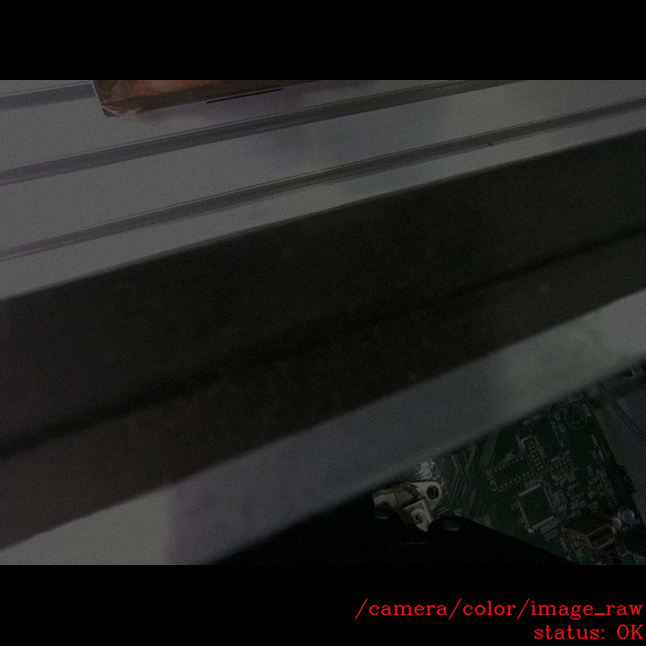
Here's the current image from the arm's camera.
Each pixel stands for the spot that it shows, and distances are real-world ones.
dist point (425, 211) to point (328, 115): 22.8 cm.
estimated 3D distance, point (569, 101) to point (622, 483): 23.3 cm.
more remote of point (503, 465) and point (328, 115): Point (328, 115).
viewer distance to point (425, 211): 2.8 cm.
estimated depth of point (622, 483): 18.9 cm.
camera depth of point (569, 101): 25.8 cm.
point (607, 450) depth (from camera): 19.6 cm.
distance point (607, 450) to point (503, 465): 5.9 cm.
